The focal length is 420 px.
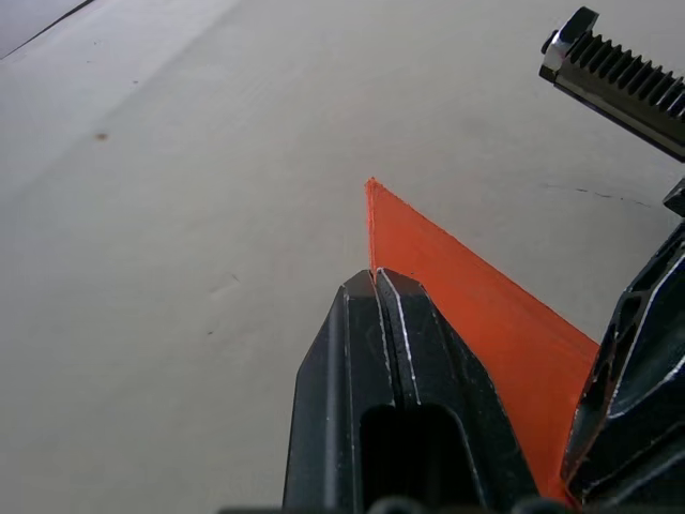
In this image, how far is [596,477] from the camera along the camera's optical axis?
0.070m

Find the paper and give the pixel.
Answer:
(472,287)

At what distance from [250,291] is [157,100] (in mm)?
85

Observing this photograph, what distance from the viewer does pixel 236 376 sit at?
0.319ft

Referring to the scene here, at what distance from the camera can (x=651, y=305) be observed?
0.235 feet

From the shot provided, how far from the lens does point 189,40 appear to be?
16.5 centimetres

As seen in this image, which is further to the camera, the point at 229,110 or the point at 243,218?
the point at 229,110

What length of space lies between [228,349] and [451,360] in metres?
0.058

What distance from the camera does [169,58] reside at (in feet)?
0.524

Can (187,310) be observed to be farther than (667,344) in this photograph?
Yes

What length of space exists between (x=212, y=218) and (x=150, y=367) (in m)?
0.045

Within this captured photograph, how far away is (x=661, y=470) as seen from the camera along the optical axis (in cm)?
6.4

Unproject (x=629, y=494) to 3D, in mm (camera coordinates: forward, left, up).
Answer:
(66, -46, -38)

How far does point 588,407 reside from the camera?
0.244ft

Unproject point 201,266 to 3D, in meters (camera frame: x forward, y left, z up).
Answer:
(0.115, 0.038, -0.003)

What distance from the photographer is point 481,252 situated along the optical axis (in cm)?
11.5

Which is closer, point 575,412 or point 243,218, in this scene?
point 575,412
